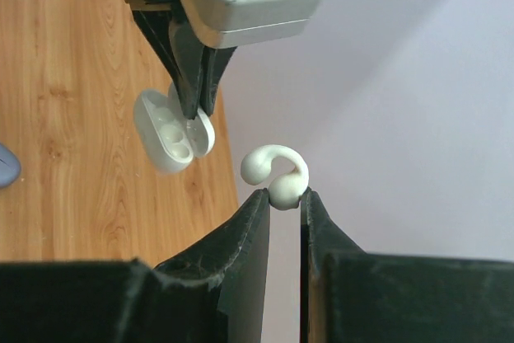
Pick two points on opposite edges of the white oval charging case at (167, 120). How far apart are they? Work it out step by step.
True size: about 6.3 cm
Edge pixels: (147, 89), (193, 159)
Apparent size = sqrt((193 - 147)^2 + (159 - 89)^2) = 84 px
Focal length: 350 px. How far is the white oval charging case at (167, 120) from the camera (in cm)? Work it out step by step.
Distance = focal length * true size / apparent size = 350 * 6.3 / 84 = 26.2 cm
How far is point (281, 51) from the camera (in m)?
0.861
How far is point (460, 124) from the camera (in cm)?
67.1
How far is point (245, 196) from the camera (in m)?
0.837
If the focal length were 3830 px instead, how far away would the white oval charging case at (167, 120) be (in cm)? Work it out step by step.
Distance = focal length * true size / apparent size = 3830 * 6.3 / 84 = 287.2 cm
